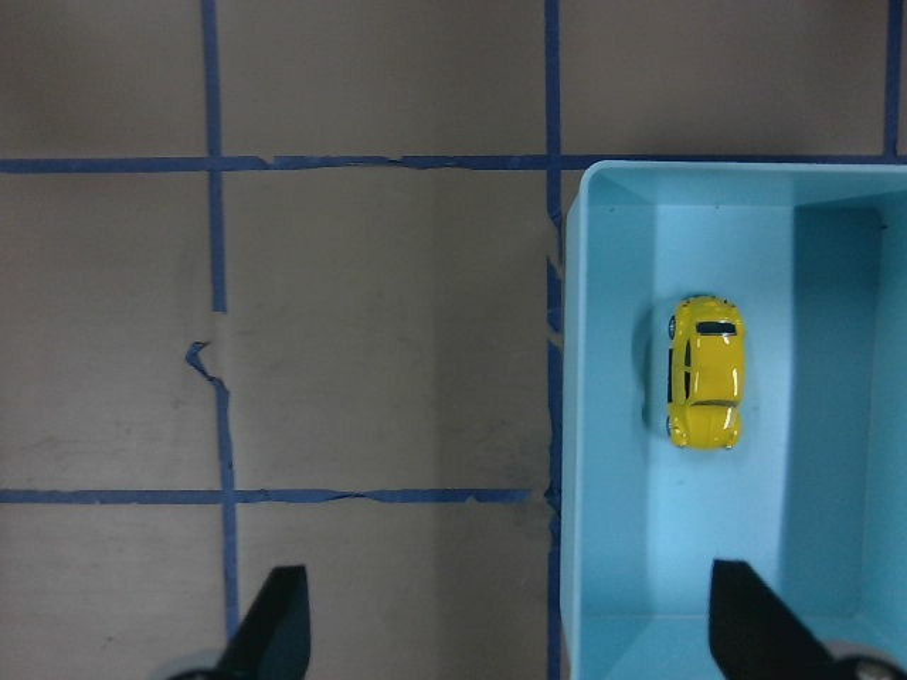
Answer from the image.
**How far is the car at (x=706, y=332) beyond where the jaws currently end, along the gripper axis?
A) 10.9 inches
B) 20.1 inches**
A) 10.9 inches

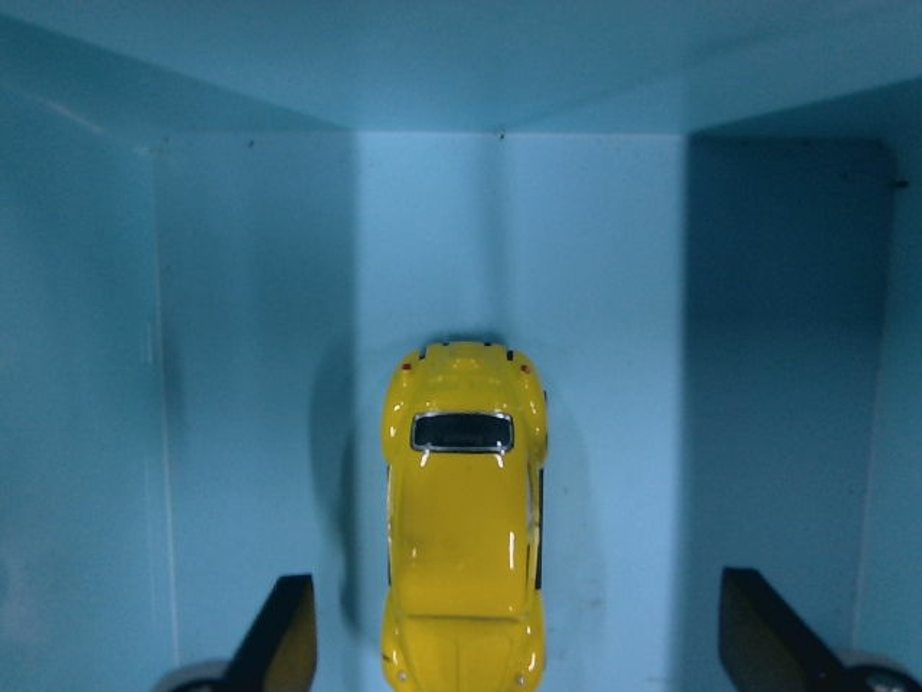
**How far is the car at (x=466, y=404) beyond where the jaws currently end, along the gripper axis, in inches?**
0.8 inches

